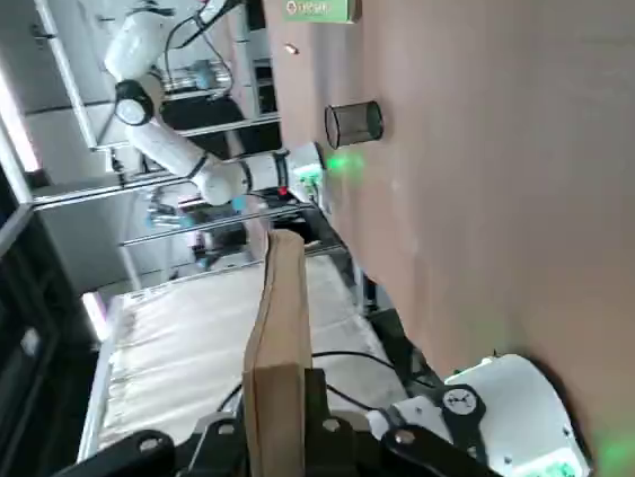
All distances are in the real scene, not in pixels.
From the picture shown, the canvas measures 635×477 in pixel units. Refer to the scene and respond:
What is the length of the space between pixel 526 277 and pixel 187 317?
5.897 ft

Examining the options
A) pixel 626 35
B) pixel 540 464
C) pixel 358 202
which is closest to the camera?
pixel 626 35

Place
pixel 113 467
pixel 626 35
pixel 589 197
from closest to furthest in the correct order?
pixel 113 467, pixel 626 35, pixel 589 197

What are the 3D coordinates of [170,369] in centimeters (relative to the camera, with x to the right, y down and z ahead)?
(-61.0, 54.4, 181.4)

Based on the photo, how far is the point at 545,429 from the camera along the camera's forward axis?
1.660ft

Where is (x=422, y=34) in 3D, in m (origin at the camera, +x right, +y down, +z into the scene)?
(0.161, -0.313, 0.663)

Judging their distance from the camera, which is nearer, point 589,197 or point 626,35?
point 626,35

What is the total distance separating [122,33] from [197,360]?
128.4 cm

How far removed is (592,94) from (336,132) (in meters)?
0.530

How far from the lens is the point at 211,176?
4.320ft

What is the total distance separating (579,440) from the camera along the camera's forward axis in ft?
1.665

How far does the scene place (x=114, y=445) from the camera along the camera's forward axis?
0.339ft

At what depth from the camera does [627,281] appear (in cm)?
40.6

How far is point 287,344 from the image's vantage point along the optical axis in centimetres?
11.6

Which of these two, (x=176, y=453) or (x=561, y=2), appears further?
(x=561, y=2)

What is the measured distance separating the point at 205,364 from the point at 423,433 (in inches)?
72.27

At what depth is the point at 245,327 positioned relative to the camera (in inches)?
77.24

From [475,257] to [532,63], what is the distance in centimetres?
28.9

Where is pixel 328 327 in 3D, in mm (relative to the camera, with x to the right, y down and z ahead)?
(51, 398, 1962)

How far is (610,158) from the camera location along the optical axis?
1.298ft

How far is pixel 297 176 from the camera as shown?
139.6 cm

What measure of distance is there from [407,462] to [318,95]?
130.0 cm
